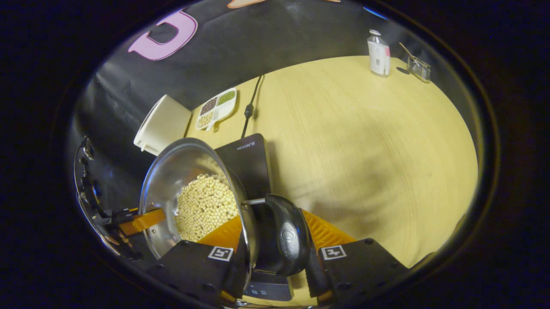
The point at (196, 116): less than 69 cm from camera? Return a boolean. true
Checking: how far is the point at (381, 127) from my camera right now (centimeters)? 19.8 cm
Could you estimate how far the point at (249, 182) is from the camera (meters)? 0.194 m
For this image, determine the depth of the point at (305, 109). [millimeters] 276 mm
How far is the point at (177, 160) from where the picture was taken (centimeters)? 20.1 cm
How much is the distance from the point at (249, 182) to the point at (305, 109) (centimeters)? 20.4 cm
